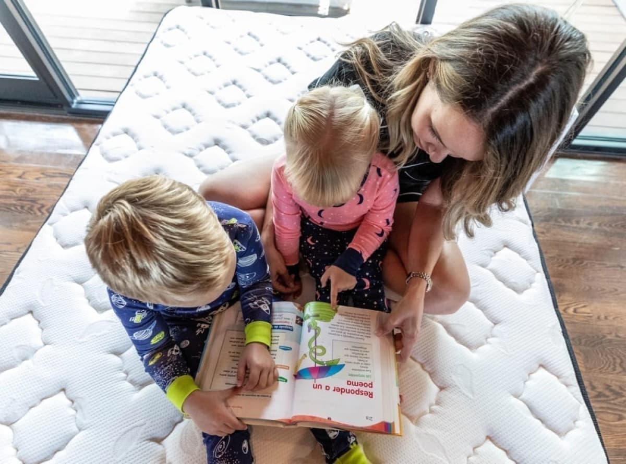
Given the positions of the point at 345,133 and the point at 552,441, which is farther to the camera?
the point at 552,441

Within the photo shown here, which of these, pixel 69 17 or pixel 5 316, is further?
pixel 69 17

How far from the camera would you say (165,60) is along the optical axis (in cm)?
124

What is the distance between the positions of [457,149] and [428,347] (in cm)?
43

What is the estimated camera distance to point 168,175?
100 centimetres

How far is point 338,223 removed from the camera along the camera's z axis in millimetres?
785

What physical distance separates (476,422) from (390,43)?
685 millimetres

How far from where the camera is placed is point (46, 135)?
1.32m

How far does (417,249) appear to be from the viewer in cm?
74

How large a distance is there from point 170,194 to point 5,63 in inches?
52.9

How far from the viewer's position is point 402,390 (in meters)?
0.74

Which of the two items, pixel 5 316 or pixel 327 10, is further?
pixel 327 10

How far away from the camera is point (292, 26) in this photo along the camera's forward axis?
1.34 m

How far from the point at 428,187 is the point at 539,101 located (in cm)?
30

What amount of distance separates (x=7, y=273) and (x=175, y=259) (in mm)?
829

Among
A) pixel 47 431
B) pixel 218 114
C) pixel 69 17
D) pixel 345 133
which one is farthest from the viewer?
pixel 69 17

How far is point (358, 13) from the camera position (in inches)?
59.7

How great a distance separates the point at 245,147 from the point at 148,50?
0.55 metres

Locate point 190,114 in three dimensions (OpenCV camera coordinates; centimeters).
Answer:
(-35, -34, 113)

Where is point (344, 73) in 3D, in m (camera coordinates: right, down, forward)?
(0.06, -0.29, 0.71)

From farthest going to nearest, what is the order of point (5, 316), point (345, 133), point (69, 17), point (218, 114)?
point (69, 17)
point (218, 114)
point (5, 316)
point (345, 133)

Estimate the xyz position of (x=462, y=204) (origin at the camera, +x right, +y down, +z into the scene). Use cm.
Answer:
(25, -5, 66)

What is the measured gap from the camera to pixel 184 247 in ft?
1.59
